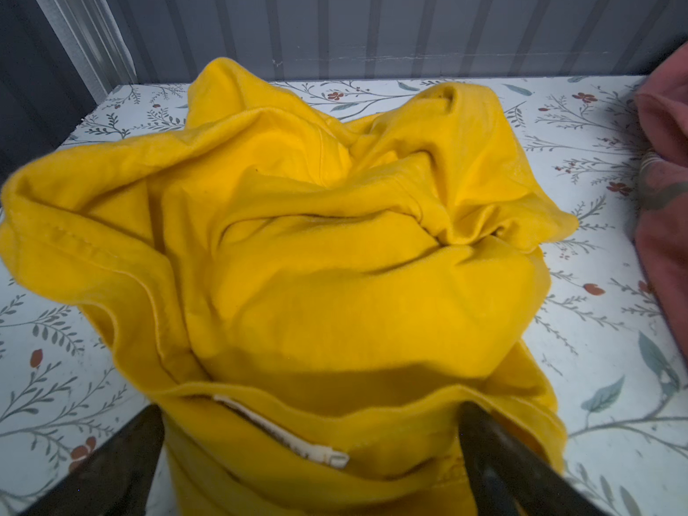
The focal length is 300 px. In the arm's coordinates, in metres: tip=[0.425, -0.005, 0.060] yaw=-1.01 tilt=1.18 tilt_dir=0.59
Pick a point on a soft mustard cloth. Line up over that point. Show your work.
Soft mustard cloth: pixel (296, 263)
Going straight down, the gripper lands at: (314, 450)
Error right in the image ≈ -0.004 m
Error up in the image ≈ 0.057 m
Image right, in the arm's axes = (cos(yaw), sin(yaw)) = (cos(-1.01), sin(-1.01)) = (0.532, -0.847)
Image up, in the arm's axes = (-sin(yaw), cos(yaw)) = (0.847, 0.532)
Move = error right × image right + error up × image up = -0.004 × (0.532, -0.847) + 0.057 × (0.847, 0.532) = (0.046, 0.034) m
Target = tip + move = (0.425, -0.005) + (0.046, 0.034) = (0.471, 0.029) m
Length of the move = √(0.046² + 0.034²) = 0.057 m
Lined up before moving (within 0.02 m)? 0.057 ≥ 0.02, so no
